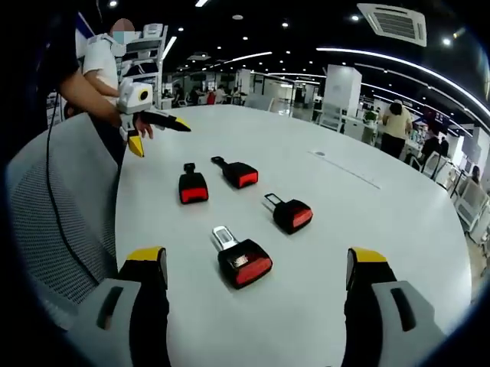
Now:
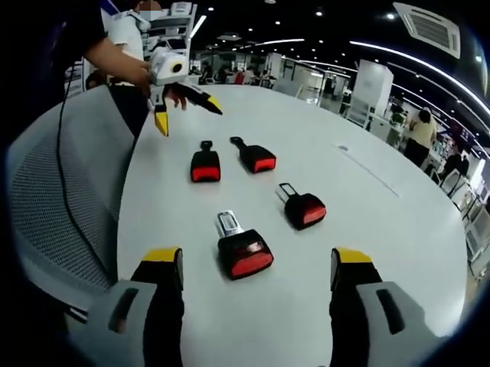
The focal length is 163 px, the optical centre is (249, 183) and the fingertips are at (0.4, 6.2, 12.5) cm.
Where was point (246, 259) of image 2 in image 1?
[247, 266]
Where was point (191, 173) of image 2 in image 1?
[180, 196]
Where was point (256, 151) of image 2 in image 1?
[238, 168]
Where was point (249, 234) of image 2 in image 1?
[246, 244]
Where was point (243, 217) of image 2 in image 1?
[236, 230]
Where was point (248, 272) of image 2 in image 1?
[251, 279]
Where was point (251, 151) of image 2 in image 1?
[233, 168]
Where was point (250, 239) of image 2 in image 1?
[248, 248]
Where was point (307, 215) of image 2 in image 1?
[295, 219]
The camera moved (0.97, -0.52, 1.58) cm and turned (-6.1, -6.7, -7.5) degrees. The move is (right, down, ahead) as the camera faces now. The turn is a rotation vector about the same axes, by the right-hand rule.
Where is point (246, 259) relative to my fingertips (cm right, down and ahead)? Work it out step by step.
Same point in image 1: (247, 266)
Lens distortion: too large to triangulate
Depth by eye ~ 15.6 cm
Right of the camera ~ -0.3 cm
Down from the camera ~ 7.9 cm
Offset = (right, down, depth) - fingertips = (-0.3, 7.9, 15.6) - (0.4, 6.2, 12.5) = (-0.7, 1.7, 3.1) cm
Is that point where the fingertips would close? no
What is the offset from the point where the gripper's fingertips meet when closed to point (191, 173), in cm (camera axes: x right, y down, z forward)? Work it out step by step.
Same point in image 1: (180, 196)
Lens distortion: too large to triangulate
Depth by eye ~ 26.9 cm
Right of the camera ~ -10.1 cm
Down from the camera ~ -1.6 cm
Offset = (right, down, depth) - fingertips = (-10.1, -1.6, 26.9) - (0.4, 6.2, 12.5) = (-10.5, -7.8, 14.4) cm
Is that point where the fingertips would close? no
